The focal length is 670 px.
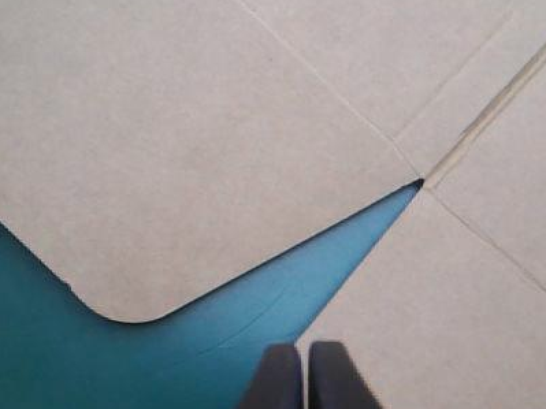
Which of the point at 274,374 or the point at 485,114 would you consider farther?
the point at 485,114

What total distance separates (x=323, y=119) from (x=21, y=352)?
112 mm

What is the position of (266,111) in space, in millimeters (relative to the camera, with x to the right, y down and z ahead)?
(-2, -29, 211)

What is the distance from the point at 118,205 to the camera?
20.2cm

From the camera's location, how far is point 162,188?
0.20m

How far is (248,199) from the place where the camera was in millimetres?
205

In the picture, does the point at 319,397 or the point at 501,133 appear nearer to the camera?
the point at 319,397

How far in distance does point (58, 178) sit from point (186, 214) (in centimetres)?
3.9

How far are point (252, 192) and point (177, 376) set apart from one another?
0.191ft

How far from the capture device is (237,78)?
21.3 centimetres

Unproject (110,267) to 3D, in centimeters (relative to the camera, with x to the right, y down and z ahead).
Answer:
(-4.7, 1.8, 19.8)

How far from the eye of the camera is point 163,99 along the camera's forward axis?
0.21m

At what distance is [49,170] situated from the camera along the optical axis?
7.99 inches

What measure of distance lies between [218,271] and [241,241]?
11 millimetres

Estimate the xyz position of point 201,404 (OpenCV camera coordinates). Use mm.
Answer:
(-20, 57, 194)

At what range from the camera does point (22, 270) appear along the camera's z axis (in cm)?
19.8

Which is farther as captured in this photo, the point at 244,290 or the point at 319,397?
the point at 244,290

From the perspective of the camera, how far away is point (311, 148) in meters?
0.21

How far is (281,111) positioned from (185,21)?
42mm

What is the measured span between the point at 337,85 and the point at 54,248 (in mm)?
99

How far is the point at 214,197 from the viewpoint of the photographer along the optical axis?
20.5cm
